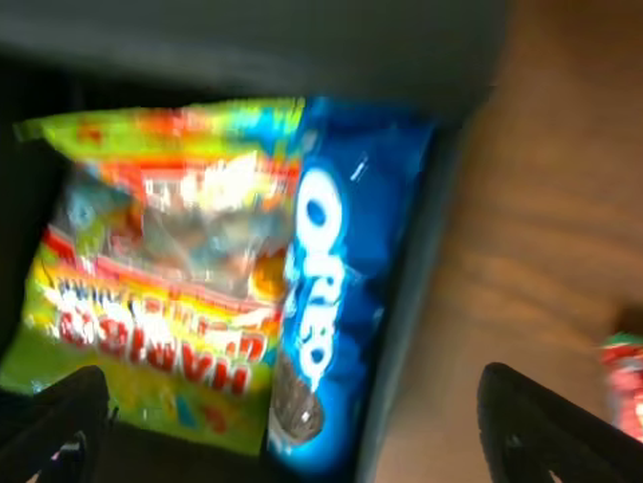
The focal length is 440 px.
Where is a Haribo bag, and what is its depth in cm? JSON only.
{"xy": [154, 286], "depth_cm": 21.8}
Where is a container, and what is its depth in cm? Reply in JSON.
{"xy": [395, 54], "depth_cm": 12.6}
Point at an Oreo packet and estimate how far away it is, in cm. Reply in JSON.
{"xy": [366, 141], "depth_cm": 15.9}
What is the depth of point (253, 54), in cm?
13.3
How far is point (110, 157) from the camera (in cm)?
20.8
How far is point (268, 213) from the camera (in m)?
0.199
